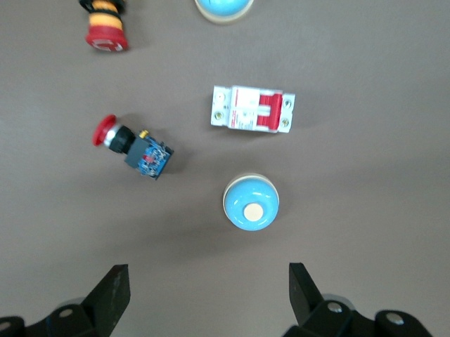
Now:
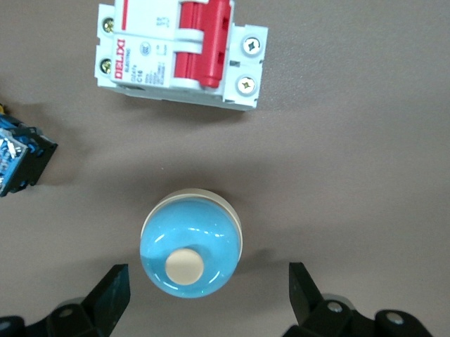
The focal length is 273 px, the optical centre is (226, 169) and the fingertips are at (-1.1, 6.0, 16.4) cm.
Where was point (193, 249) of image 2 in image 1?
[257, 203]
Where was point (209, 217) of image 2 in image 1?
[263, 188]
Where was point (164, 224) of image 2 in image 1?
[240, 191]
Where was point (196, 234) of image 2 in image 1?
[257, 196]
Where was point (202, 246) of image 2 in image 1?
[261, 202]
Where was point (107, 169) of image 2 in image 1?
[202, 163]
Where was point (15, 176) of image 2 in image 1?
[162, 169]
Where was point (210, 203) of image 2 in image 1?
[262, 180]
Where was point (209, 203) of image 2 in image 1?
[262, 180]
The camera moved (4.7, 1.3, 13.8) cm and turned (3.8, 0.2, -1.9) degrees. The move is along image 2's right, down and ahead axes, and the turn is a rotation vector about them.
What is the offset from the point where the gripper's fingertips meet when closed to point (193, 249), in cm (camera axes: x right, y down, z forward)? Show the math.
In image 1: (257, 203)
Lens distortion: small
Without the rotation = (257, 203) rotated by (-3.8, -0.2, 1.9) degrees = (255, 223)
Shift in x = 255 - 193 = 62 px
Pixels from centre = 255 - 226 = 29 px
Depth = (focal length · move right - pixels from centre · move ahead) / shift = (273 · 4.7 - 29 · 13.8) / 62 = (1283.1 - 400.2) / 62 = 882.9 / 62 = 14.2 cm
Right of the camera = (x - centre x) · depth / focal length = (193 - 226) · 14.2 / 273 = -1.7 cm
Down from the camera = (y - centre y) · depth / focal length = (249 - 169) · 14.2 / 273 = 4.2 cm
Offset = (right, down, depth) - fingertips = (-1.7, 4.2, 14.2) - (-1.1, 6.0, 16.4) = (-0.6, -1.8, -2.2) cm
Between the fingers? no
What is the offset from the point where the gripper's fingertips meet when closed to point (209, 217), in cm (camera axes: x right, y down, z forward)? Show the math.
In image 1: (263, 188)
Lens distortion: small
Without the rotation = (263, 188) rotated by (-3.8, -0.2, 1.9) degrees = (261, 208)
Shift in x = 261 - 209 = 52 px
Pixels from centre = 261 - 226 = 35 px
Depth = (focal length · move right - pixels from centre · move ahead) / shift = (273 · 4.7 - 35 · 13.8) / 52 = (1283.1 - 483) / 52 = 800.1 / 52 = 15.4 cm
Right of the camera = (x - centre x) · depth / focal length = (209 - 226) · 15.4 / 273 = -1.0 cm
Down from the camera = (y - centre y) · depth / focal length = (217 - 169) · 15.4 / 273 = 2.7 cm
Offset = (right, down, depth) - fingertips = (-1.0, 2.7, 15.4) - (-1.1, 6.0, 16.4) = (0.1, -3.3, -1.0) cm
Between the fingers? no
